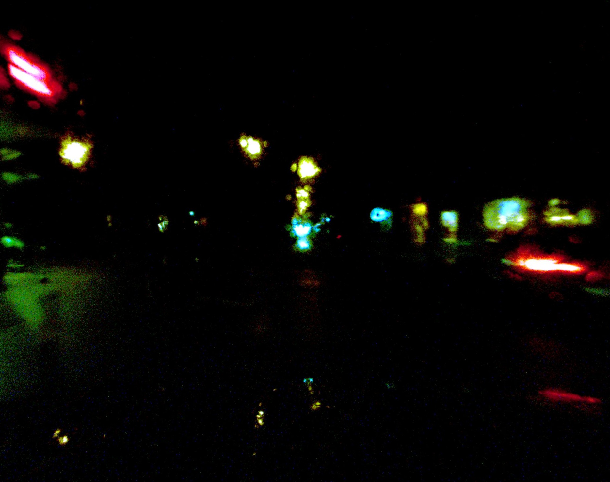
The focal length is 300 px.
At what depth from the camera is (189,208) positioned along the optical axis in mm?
32473

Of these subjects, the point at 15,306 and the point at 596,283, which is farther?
the point at 15,306

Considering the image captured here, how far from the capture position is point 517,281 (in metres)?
5.75

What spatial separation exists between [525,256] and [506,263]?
34.5 inches

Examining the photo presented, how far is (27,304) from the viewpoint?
18.8ft

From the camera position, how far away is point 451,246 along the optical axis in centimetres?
2219

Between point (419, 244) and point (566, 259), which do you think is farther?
point (419, 244)

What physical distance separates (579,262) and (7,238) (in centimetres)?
1082

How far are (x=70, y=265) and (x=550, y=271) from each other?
16106 mm

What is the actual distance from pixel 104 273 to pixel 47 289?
3317mm

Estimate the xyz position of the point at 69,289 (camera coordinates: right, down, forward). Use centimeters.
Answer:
(-629, 127, 725)

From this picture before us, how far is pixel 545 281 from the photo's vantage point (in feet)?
16.8

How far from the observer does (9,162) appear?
7.27m

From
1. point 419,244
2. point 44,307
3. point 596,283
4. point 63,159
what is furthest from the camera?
point 63,159

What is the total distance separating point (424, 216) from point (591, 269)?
1959 centimetres

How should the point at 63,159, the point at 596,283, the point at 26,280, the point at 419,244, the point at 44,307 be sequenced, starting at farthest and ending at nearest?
the point at 63,159
the point at 419,244
the point at 26,280
the point at 44,307
the point at 596,283

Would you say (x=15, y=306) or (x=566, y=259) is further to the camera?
(x=15, y=306)

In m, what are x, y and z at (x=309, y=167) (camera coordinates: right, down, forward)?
(0.22, -9.46, 37.70)

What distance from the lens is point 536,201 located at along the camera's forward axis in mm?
19784

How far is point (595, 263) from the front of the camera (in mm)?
4759

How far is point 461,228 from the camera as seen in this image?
21289mm

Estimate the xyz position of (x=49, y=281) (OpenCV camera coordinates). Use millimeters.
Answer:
(-7858, 1235, 8268)

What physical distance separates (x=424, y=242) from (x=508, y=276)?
18138 mm
